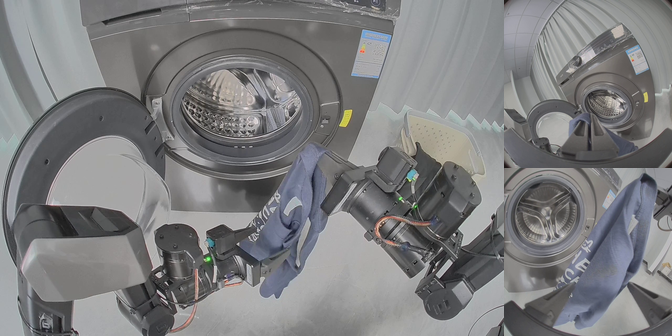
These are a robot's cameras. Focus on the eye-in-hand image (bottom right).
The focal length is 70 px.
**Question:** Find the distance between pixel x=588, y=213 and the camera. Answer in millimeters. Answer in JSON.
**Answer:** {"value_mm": 287}

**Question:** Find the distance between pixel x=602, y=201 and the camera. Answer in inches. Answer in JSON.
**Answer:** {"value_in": 10.7}

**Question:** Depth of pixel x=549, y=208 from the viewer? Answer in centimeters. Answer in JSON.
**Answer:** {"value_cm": 38.4}

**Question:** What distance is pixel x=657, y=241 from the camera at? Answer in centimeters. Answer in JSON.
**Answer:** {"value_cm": 142.4}

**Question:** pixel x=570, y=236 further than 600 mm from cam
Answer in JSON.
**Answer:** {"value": false}

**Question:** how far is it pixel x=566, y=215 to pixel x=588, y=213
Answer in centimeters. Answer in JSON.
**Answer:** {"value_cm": 31.6}

